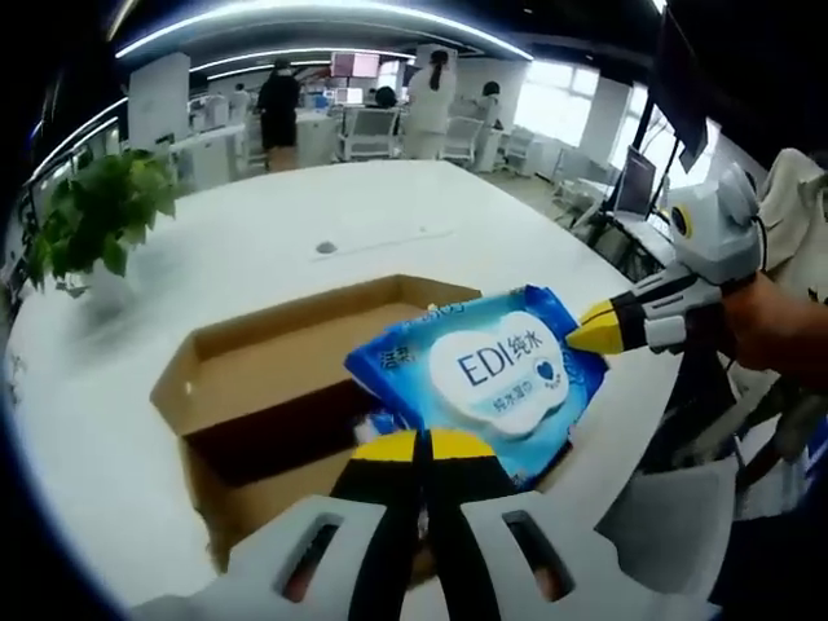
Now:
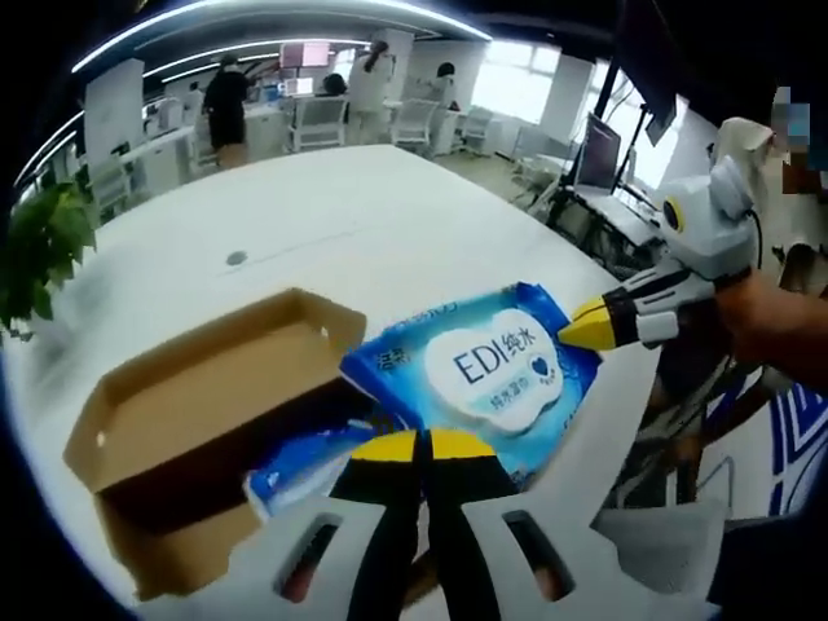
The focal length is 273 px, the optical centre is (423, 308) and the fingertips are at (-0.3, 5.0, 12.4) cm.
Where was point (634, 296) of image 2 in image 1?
[642, 301]
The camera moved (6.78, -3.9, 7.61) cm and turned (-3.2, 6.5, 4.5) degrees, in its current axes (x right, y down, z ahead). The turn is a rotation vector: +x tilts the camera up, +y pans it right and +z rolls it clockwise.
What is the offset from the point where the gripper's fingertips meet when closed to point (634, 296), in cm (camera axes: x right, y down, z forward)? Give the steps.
Same point in image 1: (642, 301)
Lens distortion: too large to triangulate
Depth: about 16.6 cm
Right of the camera: about 16.4 cm
Down from the camera: about -0.9 cm
From the fingertips = (right, down, depth) - fingertips = (16.4, -0.9, 16.6) - (-0.3, 5.0, 12.4) = (16.7, -5.9, 4.2) cm
If I closed now, would that point be between the fingertips? no
